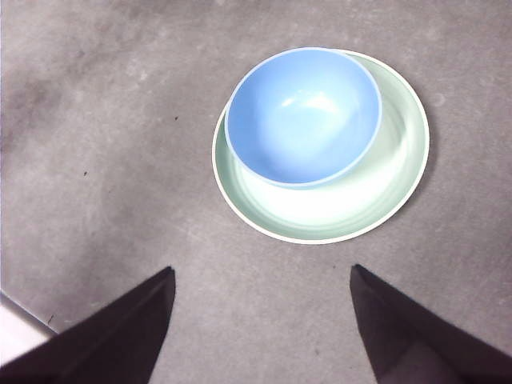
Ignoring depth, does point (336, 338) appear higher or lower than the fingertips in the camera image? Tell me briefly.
Point (336, 338) is lower in the camera image.
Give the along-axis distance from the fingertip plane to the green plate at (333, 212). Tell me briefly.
Looks like 199 millimetres.
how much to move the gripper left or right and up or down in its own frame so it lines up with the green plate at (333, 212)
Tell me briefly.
It's 65 millimetres right and 67 millimetres down.
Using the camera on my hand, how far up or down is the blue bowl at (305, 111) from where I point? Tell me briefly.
13 millimetres up.
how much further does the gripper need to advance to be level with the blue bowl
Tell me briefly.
Around 279 millimetres to go.
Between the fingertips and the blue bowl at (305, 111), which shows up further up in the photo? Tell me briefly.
In the photo, the blue bowl at (305, 111) appears further up.
